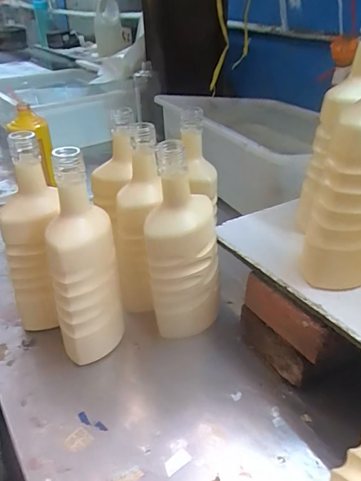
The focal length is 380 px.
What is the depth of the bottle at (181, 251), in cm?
46.4
